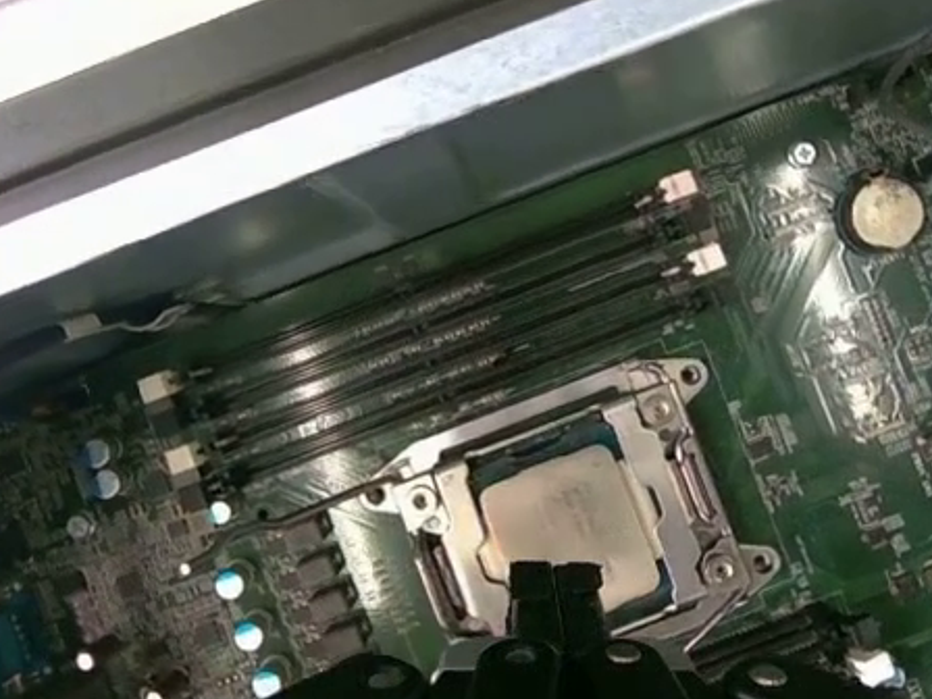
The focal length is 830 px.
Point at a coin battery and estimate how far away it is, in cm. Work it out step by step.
Position in the image: (881, 211)
Endpoints: (833, 212), (924, 212)
Size in the image = 924 − 833 = 91 px
True size ≈ 2.4 cm
Depth = focal length × true size ÷ size in the image = 830 × 2.4 ÷ 91 = 21.9 cm
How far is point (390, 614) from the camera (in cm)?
23.0
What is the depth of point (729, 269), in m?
0.230
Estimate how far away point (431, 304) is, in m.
0.232
